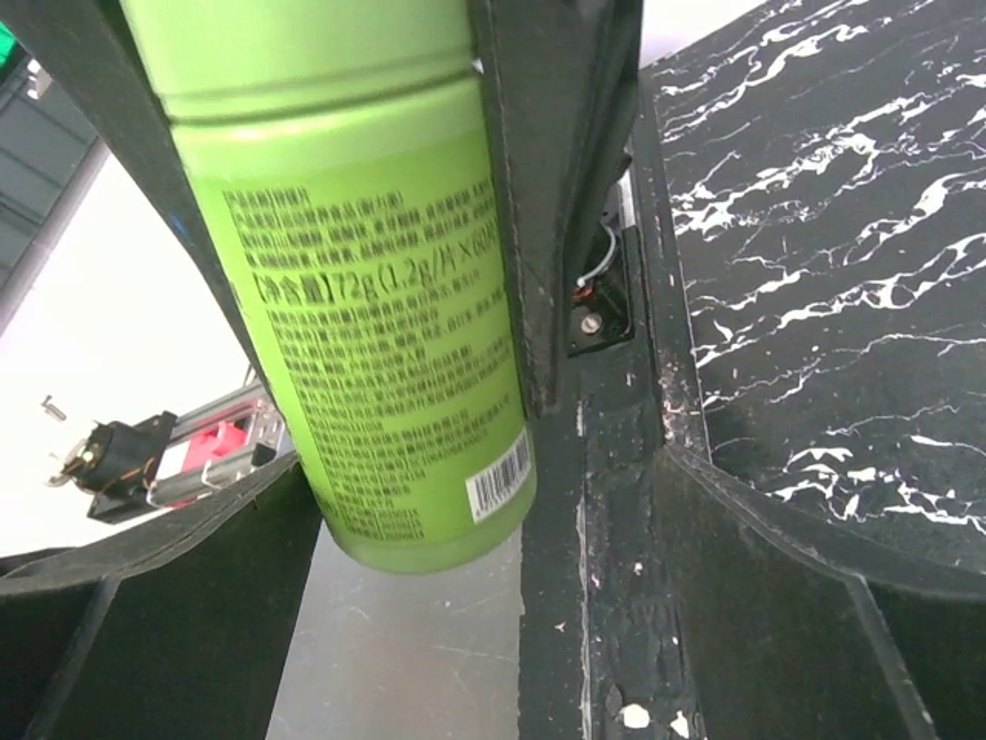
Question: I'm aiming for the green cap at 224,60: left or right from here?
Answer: left

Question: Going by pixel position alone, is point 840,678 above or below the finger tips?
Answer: below

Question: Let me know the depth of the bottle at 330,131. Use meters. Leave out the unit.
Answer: 0.077

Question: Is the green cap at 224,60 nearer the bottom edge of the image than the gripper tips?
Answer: no

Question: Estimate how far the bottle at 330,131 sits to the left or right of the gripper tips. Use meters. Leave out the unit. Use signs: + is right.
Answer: -0.019

